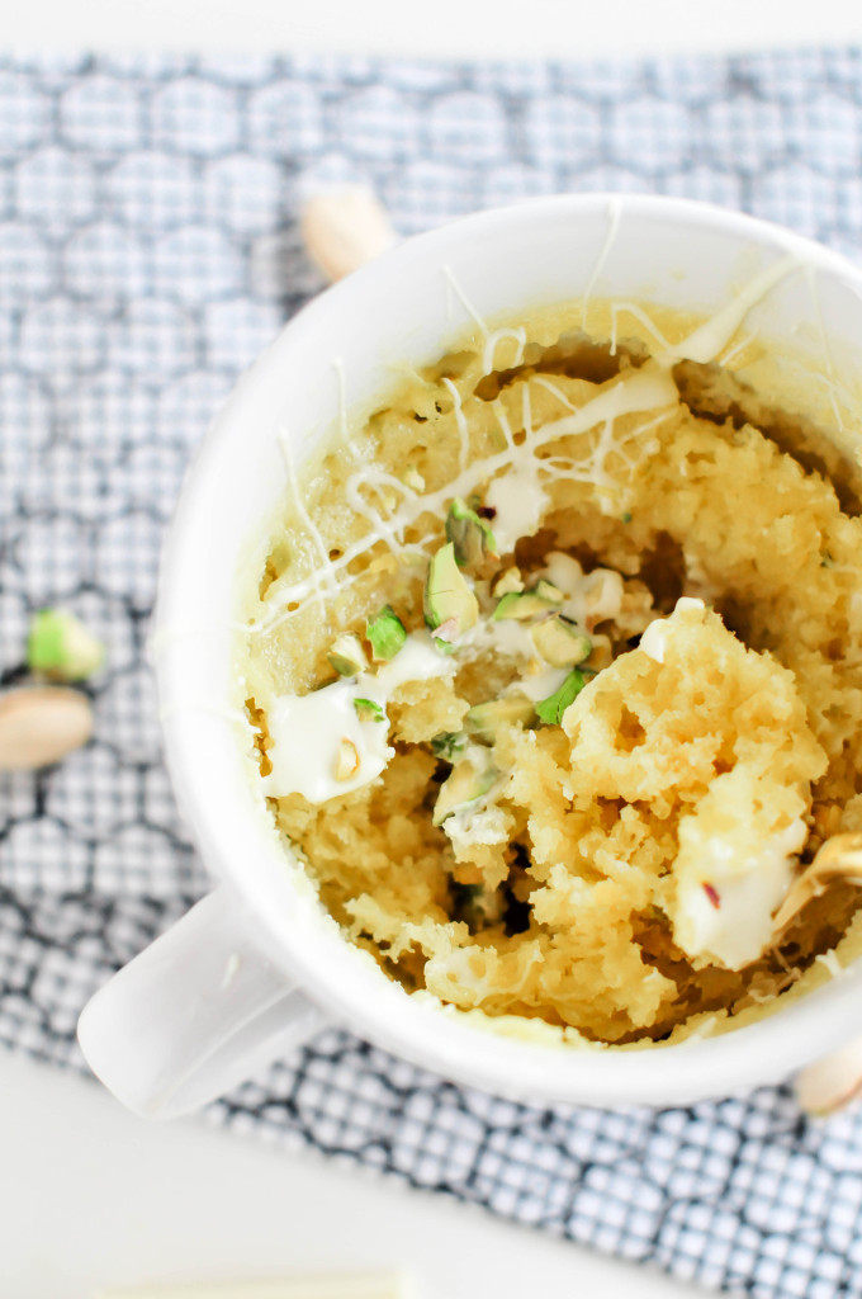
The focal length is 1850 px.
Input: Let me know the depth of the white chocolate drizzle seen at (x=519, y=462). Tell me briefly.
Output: Roughly 0.210 m.
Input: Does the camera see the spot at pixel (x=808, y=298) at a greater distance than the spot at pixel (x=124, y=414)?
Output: no
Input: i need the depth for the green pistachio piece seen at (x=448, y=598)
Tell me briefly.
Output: Roughly 0.209 m.
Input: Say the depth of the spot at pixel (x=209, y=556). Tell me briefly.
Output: 0.188 m from the camera.
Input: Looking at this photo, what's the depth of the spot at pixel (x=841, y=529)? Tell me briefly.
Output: It's about 0.205 m away.
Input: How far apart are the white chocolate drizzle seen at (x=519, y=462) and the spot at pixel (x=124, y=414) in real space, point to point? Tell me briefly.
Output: It comes to 0.099 m.
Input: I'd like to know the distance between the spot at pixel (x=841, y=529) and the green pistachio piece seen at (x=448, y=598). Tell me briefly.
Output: My estimate is 0.044 m.
